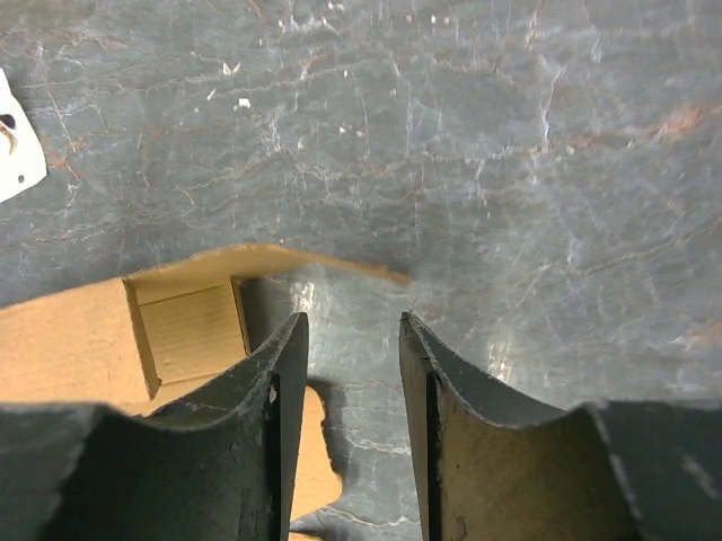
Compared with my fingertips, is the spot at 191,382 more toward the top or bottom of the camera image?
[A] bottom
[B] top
A
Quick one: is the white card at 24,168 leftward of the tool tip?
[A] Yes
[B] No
A
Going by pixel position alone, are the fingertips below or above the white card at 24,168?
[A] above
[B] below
B
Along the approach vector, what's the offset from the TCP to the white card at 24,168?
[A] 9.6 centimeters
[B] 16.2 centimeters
B
